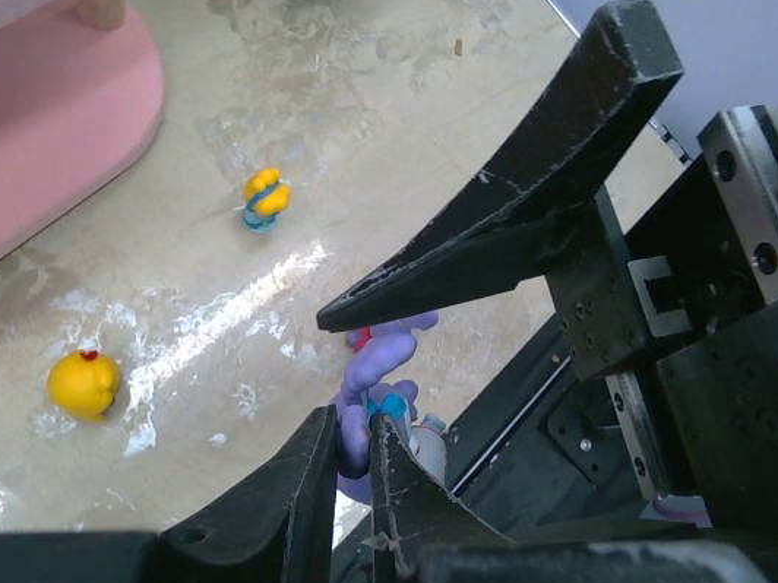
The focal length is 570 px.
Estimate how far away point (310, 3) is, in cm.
48.5
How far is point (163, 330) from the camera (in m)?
0.383
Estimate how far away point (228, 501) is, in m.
0.085
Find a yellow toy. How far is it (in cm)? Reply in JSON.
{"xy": [85, 377], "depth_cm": 31.1}
